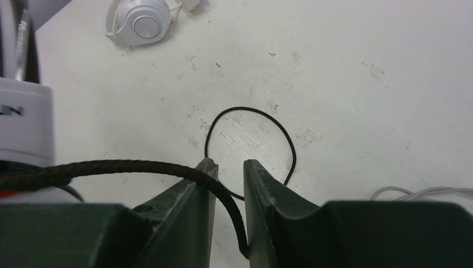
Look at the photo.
Should the TCP slide left or right to align with the small white headphones @ (138, 19)?
For the small white headphones @ (138, 19), it's left.
Looking down the gripper's axis, how far ahead of the tips is the small white headphones @ (138, 19)?
About 31.8 centimetres.
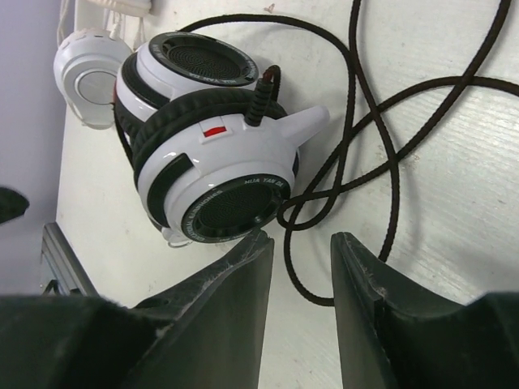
Should the TCP slide left or right to align with the black ear cup @ (203, 104)?
For the black ear cup @ (203, 104), it's left.
Looking down the gripper's axis, how far ahead of the tips is the black ear cup @ (203, 104)?
About 6.6 centimetres.
